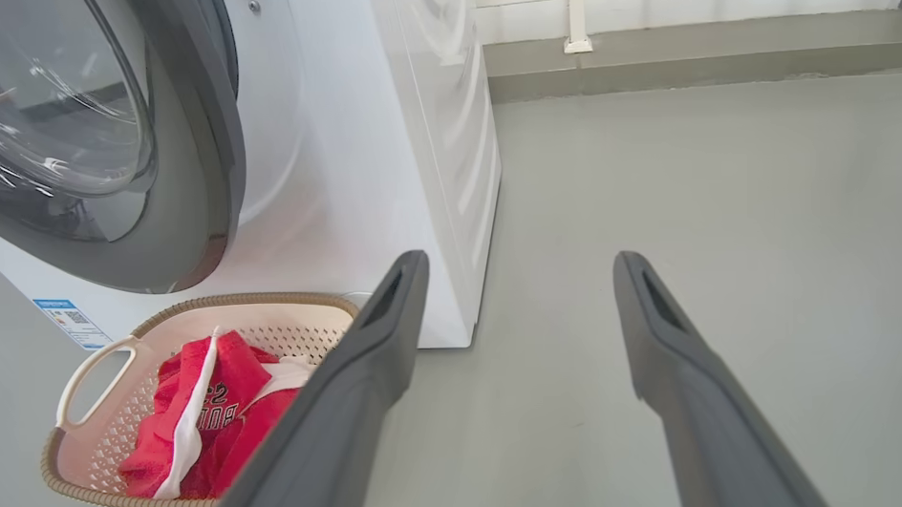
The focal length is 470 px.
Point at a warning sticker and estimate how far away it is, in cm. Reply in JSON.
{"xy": [62, 311], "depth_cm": 64.3}
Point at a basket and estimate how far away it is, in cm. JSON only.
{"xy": [291, 324], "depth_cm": 57.9}
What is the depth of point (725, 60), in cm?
114.2
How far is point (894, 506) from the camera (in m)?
0.433
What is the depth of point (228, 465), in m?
0.454
